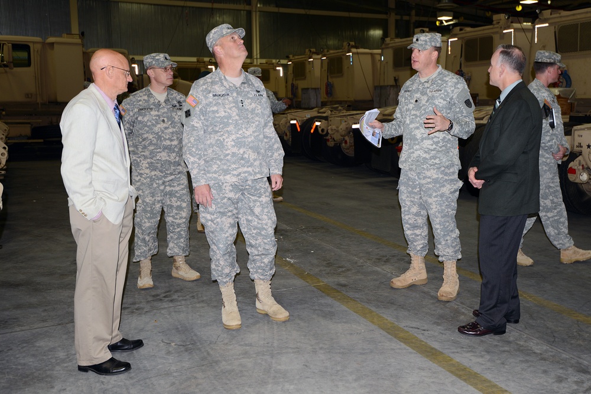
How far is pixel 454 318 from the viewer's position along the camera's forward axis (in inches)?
152

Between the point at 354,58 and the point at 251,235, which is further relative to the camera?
the point at 354,58

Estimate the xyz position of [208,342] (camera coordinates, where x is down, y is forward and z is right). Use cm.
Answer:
(89, 352, -53)

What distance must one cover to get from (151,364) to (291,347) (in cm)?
81

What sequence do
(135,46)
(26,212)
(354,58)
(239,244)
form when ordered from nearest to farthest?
(239,244), (26,212), (354,58), (135,46)

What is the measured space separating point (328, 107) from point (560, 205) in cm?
903

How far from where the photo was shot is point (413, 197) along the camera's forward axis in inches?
168

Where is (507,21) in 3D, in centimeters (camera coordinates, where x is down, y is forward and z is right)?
(-308, 1009, 373)

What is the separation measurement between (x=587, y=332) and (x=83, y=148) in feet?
10.3

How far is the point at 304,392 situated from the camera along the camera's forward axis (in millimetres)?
2865

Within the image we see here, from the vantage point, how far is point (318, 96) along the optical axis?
1498cm

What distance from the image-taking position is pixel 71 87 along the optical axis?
1495cm

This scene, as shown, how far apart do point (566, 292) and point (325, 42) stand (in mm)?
24163

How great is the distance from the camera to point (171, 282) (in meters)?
4.75

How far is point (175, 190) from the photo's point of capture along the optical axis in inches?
182

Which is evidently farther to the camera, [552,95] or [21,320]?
[552,95]

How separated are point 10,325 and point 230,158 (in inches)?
73.2

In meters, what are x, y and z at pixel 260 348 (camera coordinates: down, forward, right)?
(0.90, 3.41, -0.20)

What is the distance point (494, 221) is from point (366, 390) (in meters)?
1.30

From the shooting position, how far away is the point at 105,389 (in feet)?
9.64

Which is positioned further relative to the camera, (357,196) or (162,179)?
(357,196)

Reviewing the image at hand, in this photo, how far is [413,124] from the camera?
13.8 feet

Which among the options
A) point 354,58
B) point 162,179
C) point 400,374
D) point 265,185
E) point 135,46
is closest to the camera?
point 400,374
